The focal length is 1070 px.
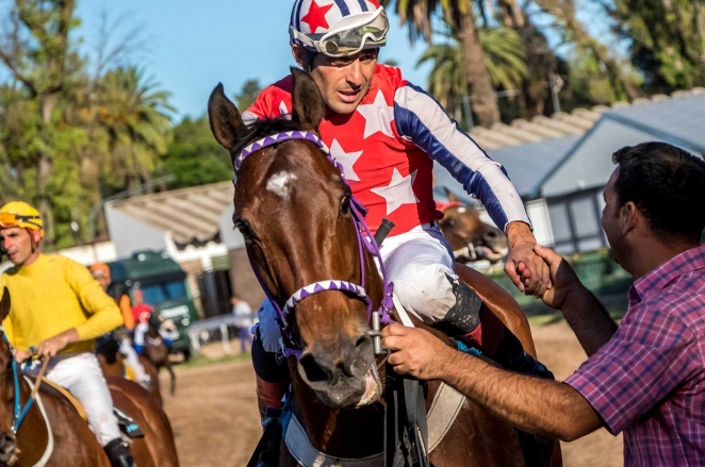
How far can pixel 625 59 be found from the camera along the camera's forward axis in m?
47.8

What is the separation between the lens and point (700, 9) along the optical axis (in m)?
40.9

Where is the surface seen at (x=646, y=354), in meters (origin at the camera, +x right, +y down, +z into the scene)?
(0.75, 0.31, 2.72)

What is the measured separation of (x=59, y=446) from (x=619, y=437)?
6.11m

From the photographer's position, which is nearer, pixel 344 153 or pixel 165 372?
pixel 344 153

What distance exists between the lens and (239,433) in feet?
50.3

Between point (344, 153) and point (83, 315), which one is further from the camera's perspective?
point (83, 315)

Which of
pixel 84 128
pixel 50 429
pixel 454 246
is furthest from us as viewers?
pixel 84 128

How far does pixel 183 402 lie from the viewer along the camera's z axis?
19.6m

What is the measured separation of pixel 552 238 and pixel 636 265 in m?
26.7

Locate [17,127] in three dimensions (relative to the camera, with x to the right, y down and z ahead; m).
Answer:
(-9.32, -2.96, 29.98)

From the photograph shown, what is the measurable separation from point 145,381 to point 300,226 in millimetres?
12002

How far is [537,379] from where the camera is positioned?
9.58 feet

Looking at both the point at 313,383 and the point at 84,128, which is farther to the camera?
the point at 84,128

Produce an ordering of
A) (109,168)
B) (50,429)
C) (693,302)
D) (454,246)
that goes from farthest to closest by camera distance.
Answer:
(109,168) → (454,246) → (50,429) → (693,302)

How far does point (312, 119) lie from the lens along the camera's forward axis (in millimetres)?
3470

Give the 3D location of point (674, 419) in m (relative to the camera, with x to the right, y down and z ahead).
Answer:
(0.84, 0.49, 2.78)

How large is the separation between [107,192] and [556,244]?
50.9 meters

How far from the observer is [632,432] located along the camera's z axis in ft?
9.60

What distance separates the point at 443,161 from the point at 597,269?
19.5 m

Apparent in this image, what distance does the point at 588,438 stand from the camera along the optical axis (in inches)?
432

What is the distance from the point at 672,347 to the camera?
107 inches

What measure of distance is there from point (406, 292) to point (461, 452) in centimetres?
62
